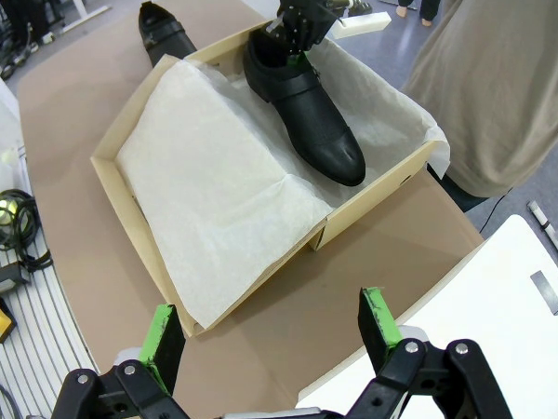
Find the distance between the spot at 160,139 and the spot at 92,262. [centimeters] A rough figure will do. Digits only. 22
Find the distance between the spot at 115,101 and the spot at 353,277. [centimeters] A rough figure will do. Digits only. 54
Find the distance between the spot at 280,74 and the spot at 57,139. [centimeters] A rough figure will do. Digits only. 46
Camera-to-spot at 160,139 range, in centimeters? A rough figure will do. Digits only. 46
